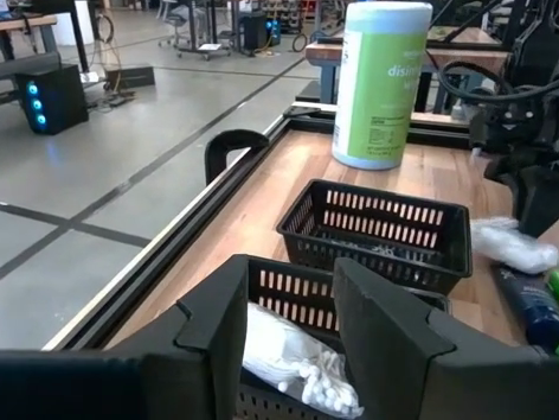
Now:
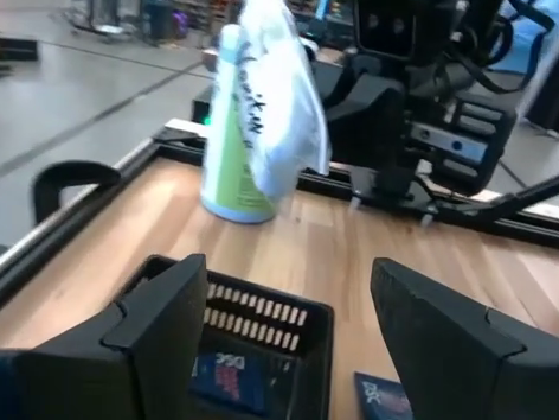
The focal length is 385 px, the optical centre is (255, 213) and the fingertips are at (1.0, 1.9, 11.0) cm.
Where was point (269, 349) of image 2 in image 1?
[412, 246]
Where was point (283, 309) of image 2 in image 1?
[422, 211]
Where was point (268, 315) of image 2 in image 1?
[409, 218]
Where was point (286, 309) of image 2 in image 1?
[424, 211]
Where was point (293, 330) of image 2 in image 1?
[431, 229]
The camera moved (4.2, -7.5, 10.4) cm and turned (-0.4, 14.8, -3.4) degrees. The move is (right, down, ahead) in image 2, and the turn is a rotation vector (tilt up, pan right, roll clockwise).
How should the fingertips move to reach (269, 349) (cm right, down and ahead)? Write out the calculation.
In image 1: (412, 246)
Lens distortion: small
Corrected for the turn = (412, 246) rotated by (0.4, -14.8, 3.4) degrees = (303, 247)
Shift in y = 247 − 349 = -102 px
Pixels from centre = 247 − 213 = 34 px
Depth = (focal length × move down − pixels from centre × move ahead) / shift = (385 × (-7.5) − 34 × 10.4) / (-102) = (-2887.5 − 353.6) / (-102) = -3241.1 / (-102) = 31.8 cm
Right of the camera = (x − centre x) × depth / focal length = (269 − 255) × 31.8 / 385 = 1.2 cm
Down from the camera = (y − centre y) × depth / focal length = (349 − 213) × 31.8 / 385 = 11.2 cm
Offset = (right, down, depth) − fingertips = (1.2, 11.2, 31.8) − (1.0, 1.9, 11.0) = (0.2, 9.3, 20.8) cm
Between the fingers? no
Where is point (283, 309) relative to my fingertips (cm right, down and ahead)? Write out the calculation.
In image 1: (422, 211)
Lens distortion: small
Corrected for the turn = (422, 211) rotated by (0.4, -14.8, 3.4) degrees = (314, 215)
Shift in y = 215 − 309 = -94 px
Pixels from centre = 215 − 213 = 2 px
Depth = (focal length × move down − pixels from centre × move ahead) / shift = (385 × (-7.5) − 2 × 10.4) / (-94) = (-2887.5 − 20.8) / (-94) = -2908.3 / (-94) = 30.9 cm
Right of the camera = (x − centre x) × depth / focal length = (283 − 255) × 30.9 / 385 = 2.2 cm
Down from the camera = (y − centre y) × depth / focal length = (309 − 213) × 30.9 / 385 = 7.7 cm
Offset = (right, down, depth) − fingertips = (2.2, 7.7, 30.9) − (1.0, 1.9, 11.0) = (1.2, 5.8, 19.9) cm
Between the fingers? no
